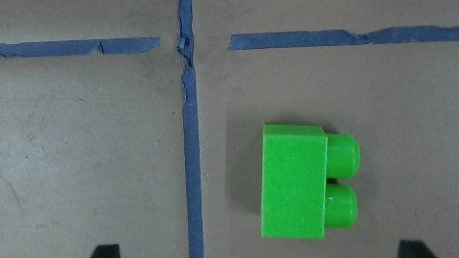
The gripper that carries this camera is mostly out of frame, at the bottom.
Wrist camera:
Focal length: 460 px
- the green block distance from lens: 0.267 metres.
- hand lateral shift for the green block: Right 0.035 metres.
